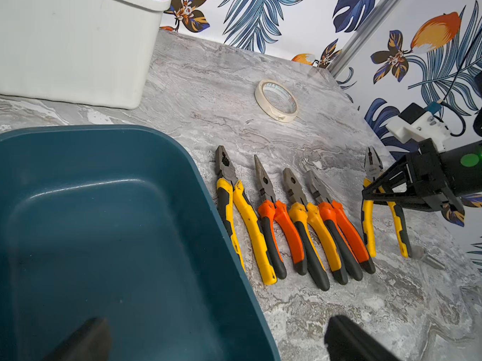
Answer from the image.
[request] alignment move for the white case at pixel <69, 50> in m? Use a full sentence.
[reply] Pointing the fingers straight at the white case at pixel <69, 50> calls for a shift of 0.137 m to the left and 0.104 m up.
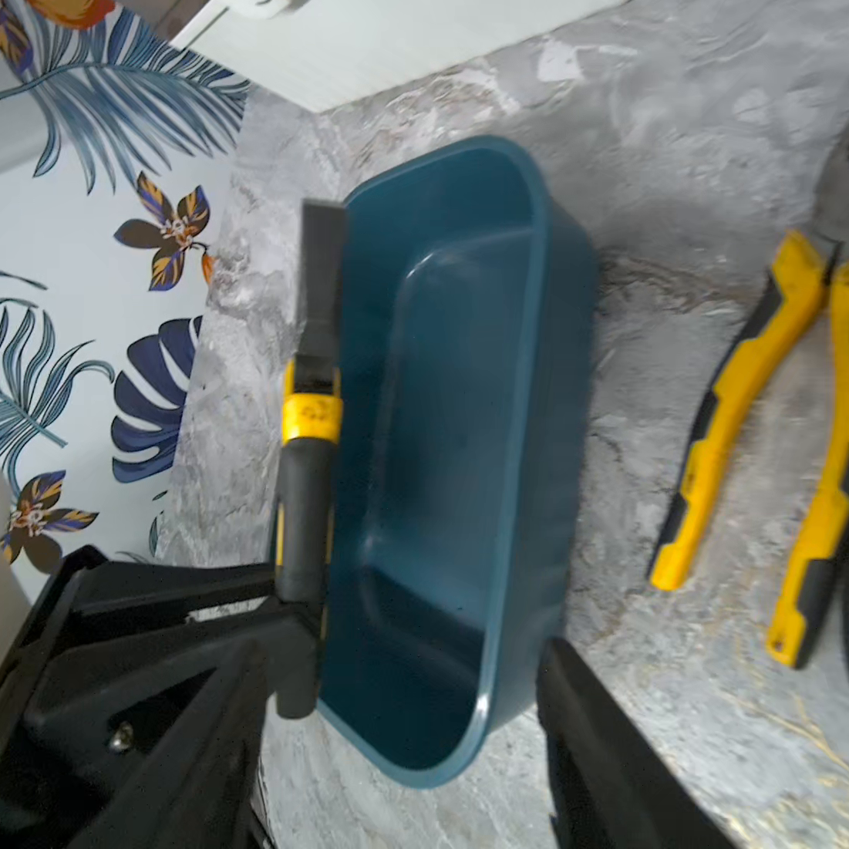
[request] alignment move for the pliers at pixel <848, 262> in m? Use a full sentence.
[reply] Pointing the fingers straight at the pliers at pixel <848, 262> calls for a shift of 0.134 m to the right and 0.046 m up.
